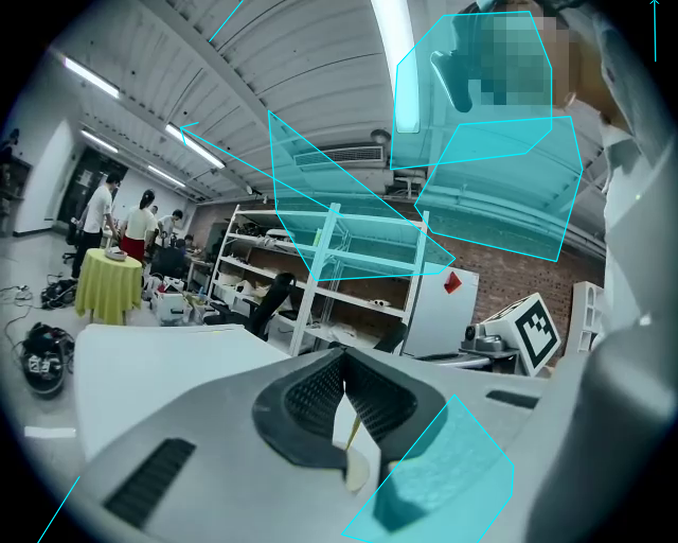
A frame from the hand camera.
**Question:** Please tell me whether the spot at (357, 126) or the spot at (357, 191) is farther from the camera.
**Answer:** The spot at (357, 191) is more distant.

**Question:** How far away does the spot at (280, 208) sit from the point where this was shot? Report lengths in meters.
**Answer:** It's 3.07 m away.

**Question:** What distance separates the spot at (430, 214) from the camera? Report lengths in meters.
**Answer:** I'd estimate 2.06 m.

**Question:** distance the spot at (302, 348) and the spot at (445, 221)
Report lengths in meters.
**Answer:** approx 2.62 m

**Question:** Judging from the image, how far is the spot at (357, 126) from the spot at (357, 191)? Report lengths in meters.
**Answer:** It's about 1.05 m.

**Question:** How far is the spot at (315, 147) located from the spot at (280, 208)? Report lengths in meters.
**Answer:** 1.44 m

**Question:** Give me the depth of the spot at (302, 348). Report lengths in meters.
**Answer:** Approximately 1.96 m.

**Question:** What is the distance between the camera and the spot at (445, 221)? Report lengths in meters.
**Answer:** Its depth is about 1.97 m.

